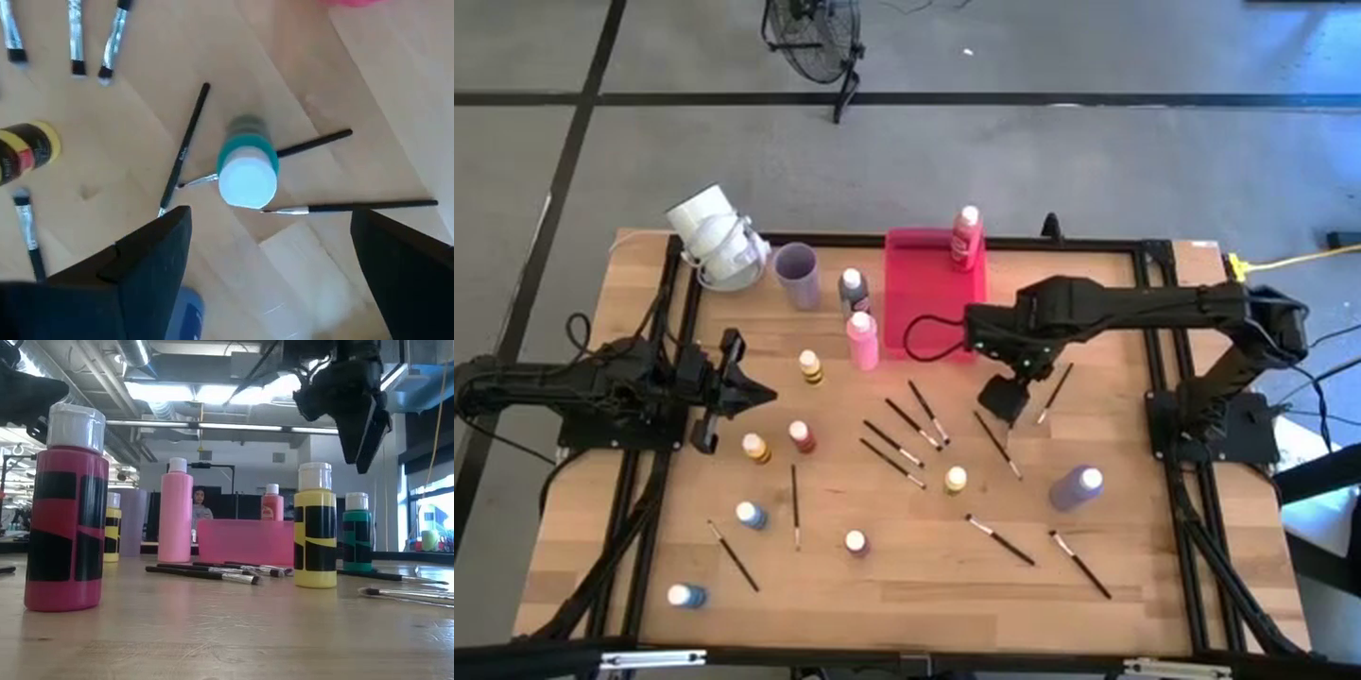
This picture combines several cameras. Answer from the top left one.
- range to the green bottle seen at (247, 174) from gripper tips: 4cm
